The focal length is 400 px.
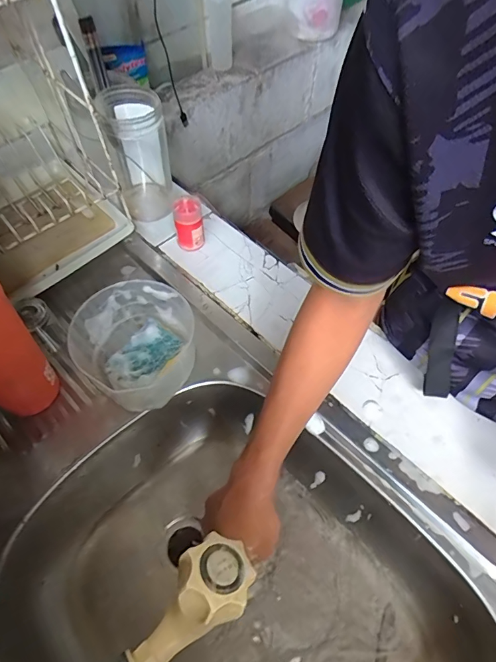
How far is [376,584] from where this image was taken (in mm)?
488

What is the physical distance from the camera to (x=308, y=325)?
389 mm

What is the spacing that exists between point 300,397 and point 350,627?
29.8 cm

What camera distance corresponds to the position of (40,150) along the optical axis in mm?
672

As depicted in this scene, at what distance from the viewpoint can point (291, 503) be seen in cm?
54.5

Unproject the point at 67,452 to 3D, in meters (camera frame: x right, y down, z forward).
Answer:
(-0.209, 0.140, 0.468)

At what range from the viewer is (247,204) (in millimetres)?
1249

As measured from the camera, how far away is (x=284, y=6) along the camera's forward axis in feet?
3.369

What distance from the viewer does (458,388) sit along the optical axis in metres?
0.460

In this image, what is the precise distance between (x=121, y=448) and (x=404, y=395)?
36.2cm

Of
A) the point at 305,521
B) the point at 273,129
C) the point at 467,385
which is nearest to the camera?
the point at 467,385

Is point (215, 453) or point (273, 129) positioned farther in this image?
point (273, 129)

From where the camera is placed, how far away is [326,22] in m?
1.012

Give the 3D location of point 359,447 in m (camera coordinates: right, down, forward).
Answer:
(0.129, 0.135, 0.468)

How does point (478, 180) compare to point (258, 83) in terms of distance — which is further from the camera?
point (258, 83)

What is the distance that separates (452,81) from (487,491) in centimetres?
43.8

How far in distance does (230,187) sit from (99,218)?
1.945 feet

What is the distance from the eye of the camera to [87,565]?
19.52 inches

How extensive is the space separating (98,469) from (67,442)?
0.052m

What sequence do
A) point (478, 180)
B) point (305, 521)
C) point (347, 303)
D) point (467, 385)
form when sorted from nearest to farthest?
point (478, 180), point (347, 303), point (467, 385), point (305, 521)

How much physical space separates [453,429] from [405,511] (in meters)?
0.120

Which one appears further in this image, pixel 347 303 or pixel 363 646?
pixel 363 646

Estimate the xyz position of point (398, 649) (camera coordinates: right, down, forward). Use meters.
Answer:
(0.170, 0.358, 0.455)
